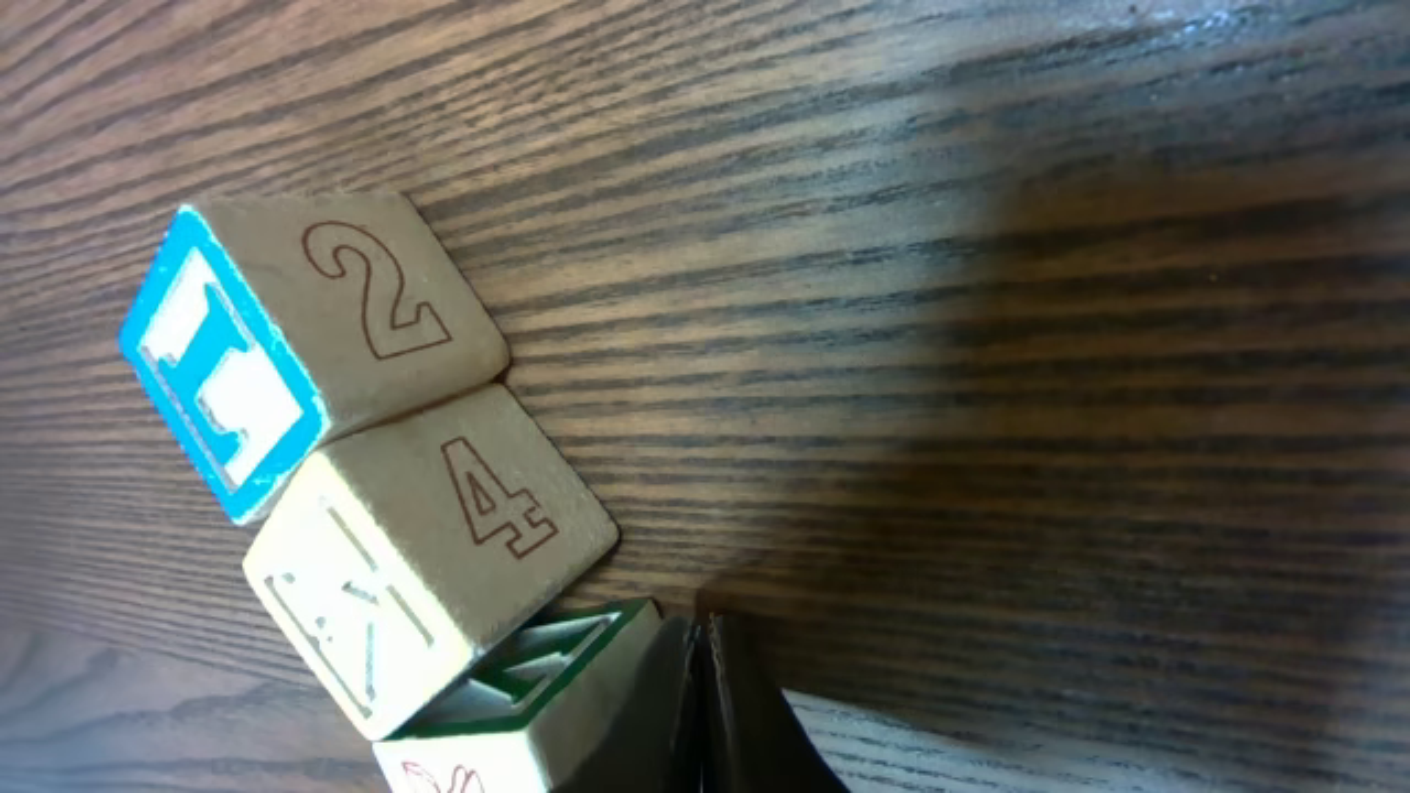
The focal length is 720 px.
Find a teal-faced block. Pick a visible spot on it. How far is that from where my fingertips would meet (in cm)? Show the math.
Where the fingertips would meet: pixel (697, 656), depth ≈ 9.5 cm
Teal-faced block: pixel (311, 331), depth ≈ 8.0 cm
Forward = object depth − fingertip depth = 8.0 − 9.5 = -1.5 cm
Right of the fingertips ≈ -4.3 cm
Down from the fingertips ≈ -4.2 cm
Distance = √(forward² + right² + down²) = √((-1.5)² + (-4.3)² + (-4.2)²) = 6.2 cm
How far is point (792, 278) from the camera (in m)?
0.08
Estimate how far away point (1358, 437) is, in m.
0.06
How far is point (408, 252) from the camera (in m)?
0.10
